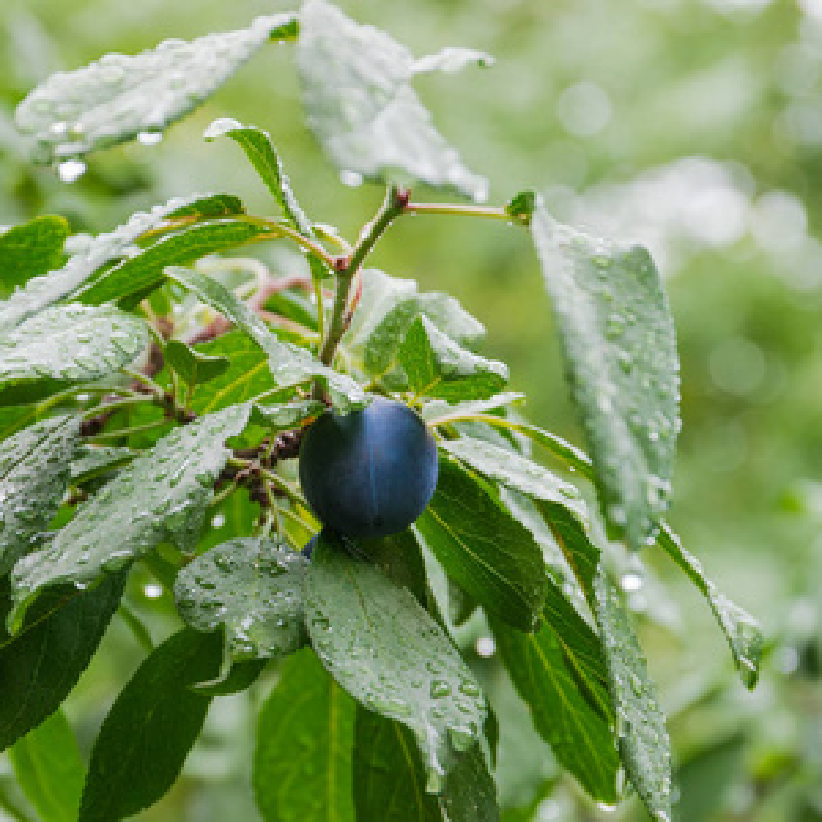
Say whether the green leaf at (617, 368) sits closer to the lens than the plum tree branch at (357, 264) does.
Yes.
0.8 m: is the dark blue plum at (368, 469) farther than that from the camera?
No.
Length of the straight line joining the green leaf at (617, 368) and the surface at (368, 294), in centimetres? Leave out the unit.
13
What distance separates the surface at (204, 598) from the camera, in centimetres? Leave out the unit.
37
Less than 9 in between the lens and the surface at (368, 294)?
No.
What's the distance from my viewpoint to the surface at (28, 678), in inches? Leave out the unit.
16
